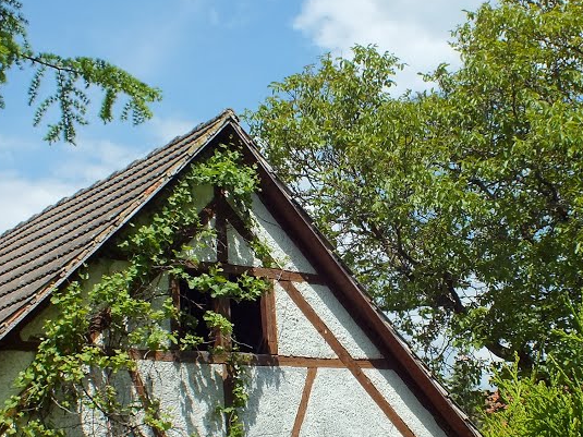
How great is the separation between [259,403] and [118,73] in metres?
3.26

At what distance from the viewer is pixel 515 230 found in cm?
1638

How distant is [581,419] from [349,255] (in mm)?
14644

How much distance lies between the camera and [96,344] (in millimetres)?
7266

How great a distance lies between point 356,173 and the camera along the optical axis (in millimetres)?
18752

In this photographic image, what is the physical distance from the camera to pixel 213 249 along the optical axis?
327 inches

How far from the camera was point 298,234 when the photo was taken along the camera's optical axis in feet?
29.2

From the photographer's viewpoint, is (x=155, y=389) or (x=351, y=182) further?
(x=351, y=182)

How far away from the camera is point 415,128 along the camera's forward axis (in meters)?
18.0

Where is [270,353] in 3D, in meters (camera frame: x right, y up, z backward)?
(-0.20, -1.30, -8.28)

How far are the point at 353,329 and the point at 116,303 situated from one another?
2635mm

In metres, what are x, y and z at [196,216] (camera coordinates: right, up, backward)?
(-0.86, 0.01, -8.07)

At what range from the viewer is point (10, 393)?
6.70 metres

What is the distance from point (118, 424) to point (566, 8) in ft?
40.6

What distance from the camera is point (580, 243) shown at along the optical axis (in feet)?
44.7

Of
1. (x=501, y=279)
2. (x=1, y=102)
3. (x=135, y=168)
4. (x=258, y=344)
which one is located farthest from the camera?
(x=501, y=279)

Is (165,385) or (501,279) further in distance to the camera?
(501,279)

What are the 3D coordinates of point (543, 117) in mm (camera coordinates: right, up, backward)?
(4332, 1750, -14736)

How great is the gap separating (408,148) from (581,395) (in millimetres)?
13030

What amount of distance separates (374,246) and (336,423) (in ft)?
35.2

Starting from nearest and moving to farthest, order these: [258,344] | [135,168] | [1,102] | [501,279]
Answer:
[1,102]
[258,344]
[135,168]
[501,279]

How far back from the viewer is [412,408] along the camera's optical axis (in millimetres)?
8826
